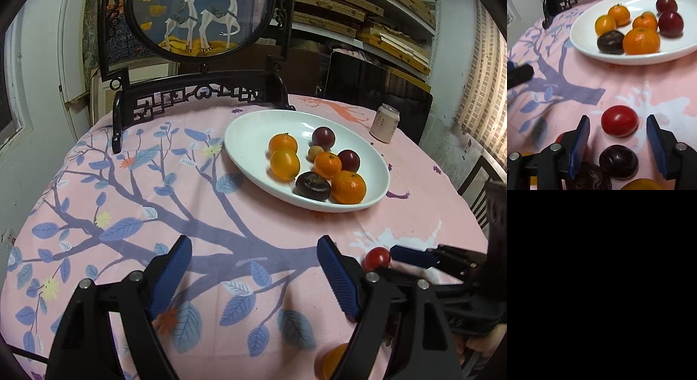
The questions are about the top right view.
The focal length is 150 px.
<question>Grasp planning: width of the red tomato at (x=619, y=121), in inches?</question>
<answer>My estimate is 1.3 in.</answer>
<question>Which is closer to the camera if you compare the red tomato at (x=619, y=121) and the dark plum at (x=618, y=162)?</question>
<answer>The dark plum sits closer.</answer>
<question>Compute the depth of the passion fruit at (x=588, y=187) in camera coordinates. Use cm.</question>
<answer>Estimated at 9.1 cm.</answer>
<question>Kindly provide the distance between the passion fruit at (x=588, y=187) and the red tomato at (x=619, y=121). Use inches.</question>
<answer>Estimated: 2.4 in.</answer>
